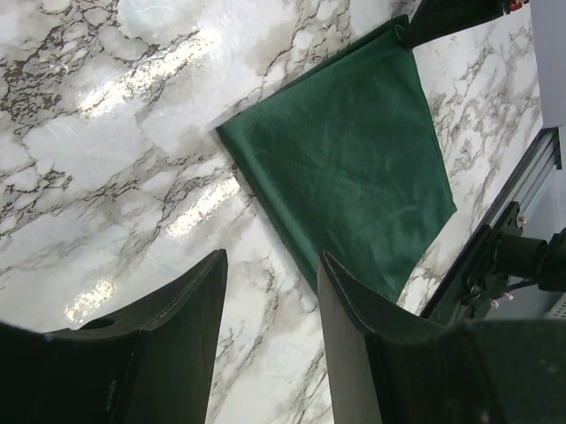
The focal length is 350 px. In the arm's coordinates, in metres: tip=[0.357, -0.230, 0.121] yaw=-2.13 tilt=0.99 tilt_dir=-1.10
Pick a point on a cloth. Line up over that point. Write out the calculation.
Cloth: at (337, 154)
Going straight down, the gripper lands at: (181, 235)
Gap right in the image ≈ 0.142 m
Gap up in the image ≈ 0.060 m
Image right, in the arm's axes = (cos(yaw), sin(yaw)) = (cos(-2.13), sin(-2.13)) = (-0.531, -0.848)
Image up, in the arm's axes = (-sin(yaw), cos(yaw)) = (0.848, -0.531)
Move = gap right * image right + gap up * image up = 0.142 * (-0.531, -0.848) + 0.060 * (0.848, -0.531) = (-0.025, -0.152) m
Target = tip + move = (0.357, -0.230) + (-0.025, -0.152) = (0.332, -0.382) m
Distance to move = sqrt((-0.025)^2 + (-0.152)^2) = 0.154 m
Already lined up (within 0.02 m)? 0.154 >= 0.02, so no
